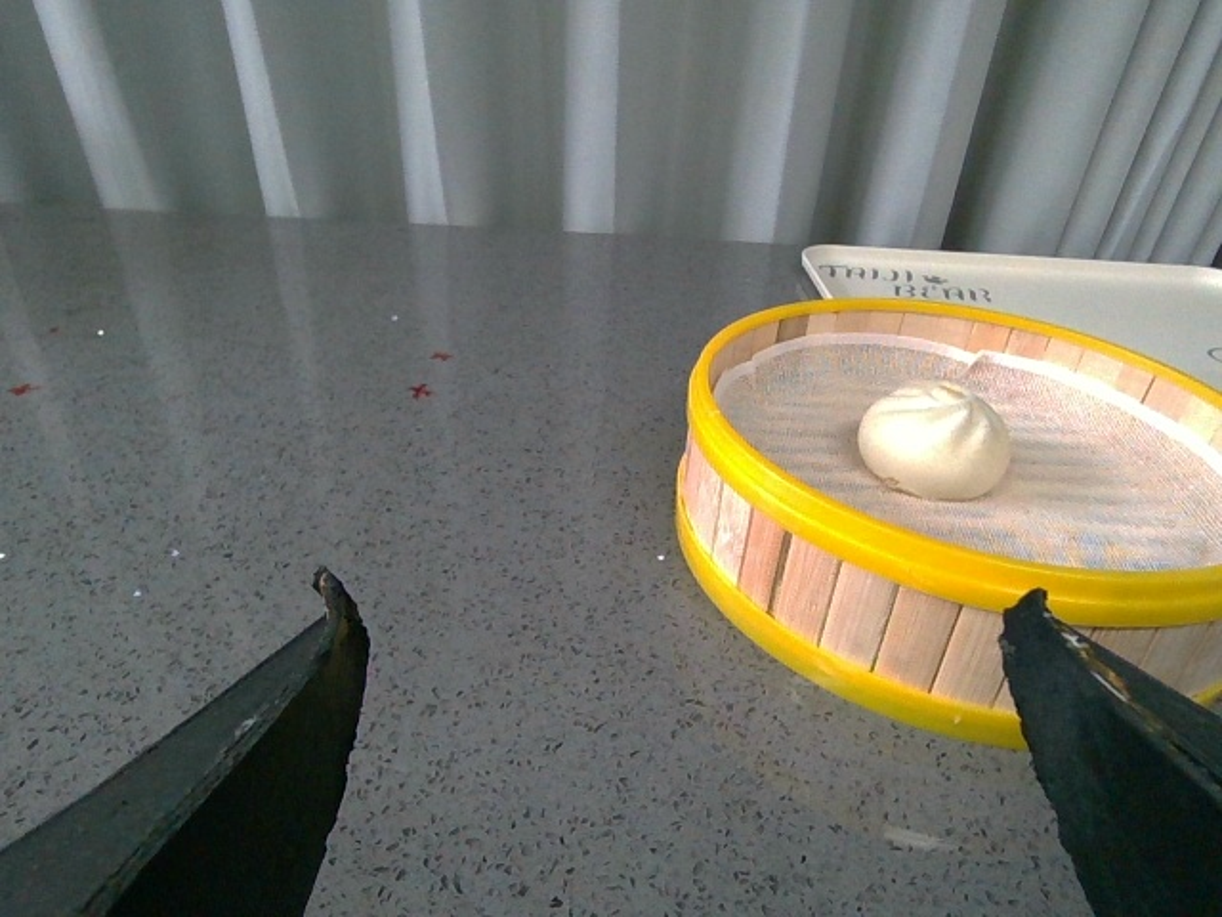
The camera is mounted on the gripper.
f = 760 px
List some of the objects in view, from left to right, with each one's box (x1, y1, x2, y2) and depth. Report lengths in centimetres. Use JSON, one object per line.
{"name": "round wooden steamer basket", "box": [676, 300, 1222, 747], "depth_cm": 23.0}
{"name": "white plastic tray", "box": [802, 245, 1222, 388], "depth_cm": 63.9}
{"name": "white steamed bun", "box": [857, 382, 1010, 501], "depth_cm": 29.5}

